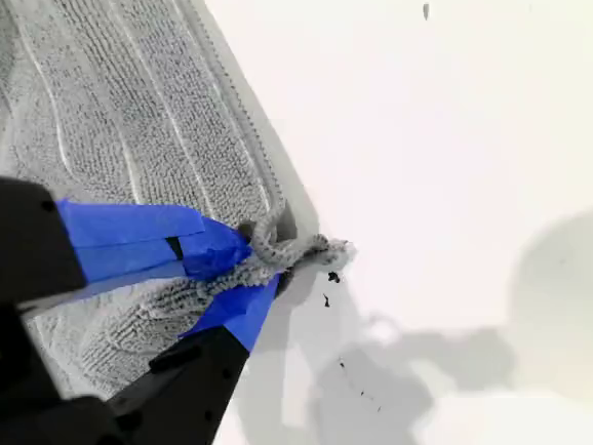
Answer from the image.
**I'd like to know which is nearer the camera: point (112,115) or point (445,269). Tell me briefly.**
Point (445,269).

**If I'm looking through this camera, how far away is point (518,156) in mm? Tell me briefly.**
121 millimetres from the camera.

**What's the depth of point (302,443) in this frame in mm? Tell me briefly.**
The camera is 180 millimetres from point (302,443).

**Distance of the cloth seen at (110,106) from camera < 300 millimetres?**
Yes.

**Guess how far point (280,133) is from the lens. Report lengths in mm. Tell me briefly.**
About 152 millimetres.

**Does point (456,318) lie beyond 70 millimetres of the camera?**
Yes.

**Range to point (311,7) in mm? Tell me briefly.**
138 millimetres or so.

